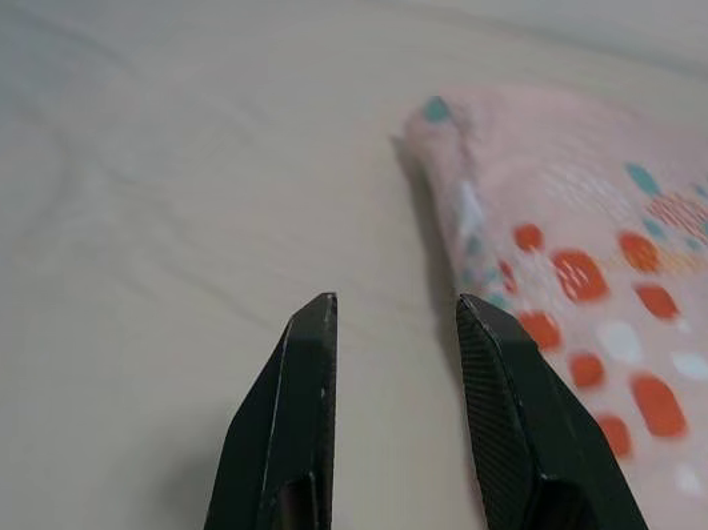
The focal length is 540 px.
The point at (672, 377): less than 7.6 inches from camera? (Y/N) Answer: N
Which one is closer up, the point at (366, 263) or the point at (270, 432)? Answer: the point at (270, 432)
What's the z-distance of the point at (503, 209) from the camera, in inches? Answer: about 16.0 inches
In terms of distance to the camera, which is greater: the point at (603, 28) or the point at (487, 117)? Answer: the point at (603, 28)
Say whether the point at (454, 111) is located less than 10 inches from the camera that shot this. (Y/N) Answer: N
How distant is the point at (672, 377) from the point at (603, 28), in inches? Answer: about 26.7 inches
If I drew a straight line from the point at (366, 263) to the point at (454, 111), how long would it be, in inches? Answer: about 6.3 inches
